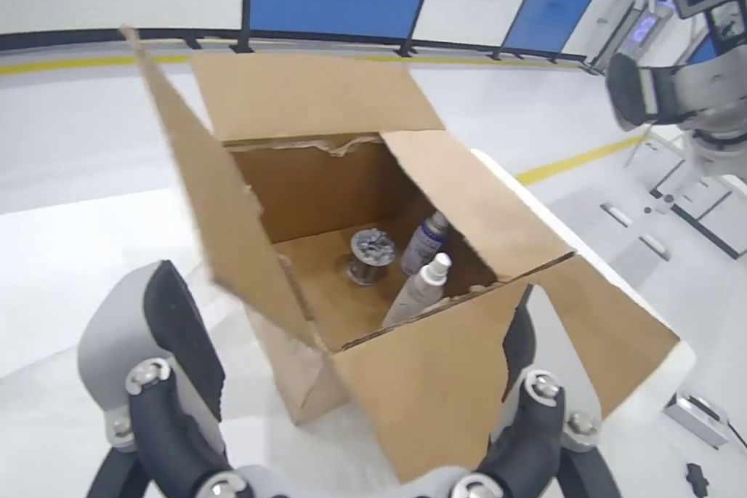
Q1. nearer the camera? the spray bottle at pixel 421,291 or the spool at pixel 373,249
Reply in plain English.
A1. The spray bottle is in front.

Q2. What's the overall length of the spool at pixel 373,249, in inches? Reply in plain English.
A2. Probably 2.9 inches.

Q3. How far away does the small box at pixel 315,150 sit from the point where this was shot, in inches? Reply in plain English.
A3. Close to 15.2 inches.

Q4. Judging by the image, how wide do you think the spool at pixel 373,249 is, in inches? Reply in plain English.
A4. It measures about 2.0 inches.

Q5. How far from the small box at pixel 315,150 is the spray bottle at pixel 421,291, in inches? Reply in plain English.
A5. Approximately 7.7 inches.

